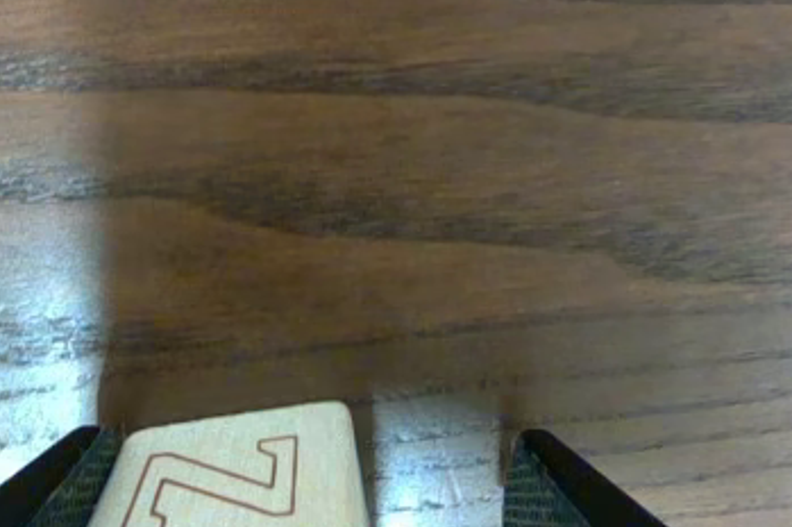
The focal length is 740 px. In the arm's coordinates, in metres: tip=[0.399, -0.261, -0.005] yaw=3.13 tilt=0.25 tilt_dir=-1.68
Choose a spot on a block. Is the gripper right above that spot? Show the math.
Block: at (232, 521)
Where the gripper would land: (298, 465)
Error right in the picture ≈ -0.007 m
Error up in the picture ≈ 0.006 m, ignoring height (the point only appears below the landing spot because of the viewpoint)
Picture right, in the arm's axes = (cos(yaw), sin(yaw)) = (cos(3.13), sin(3.13)) = (-1.000, 0.012)
Picture up, in the arm's axes = (-sin(yaw), cos(yaw)) = (-0.012, -1.000)
Move = error right · picture right + error up · picture up = -0.007 · (-1.000, 0.012) + 0.006 · (-0.012, -1.000) = (0.007, -0.006) m
Target = tip + move = (0.399, -0.261) + (0.007, -0.006) = (0.406, -0.267) m
Length of the move = √(0.007² + (-0.006)²) = 0.009 m
Lined up (within 0.02 m)? 0.009 < 0.02, so yes
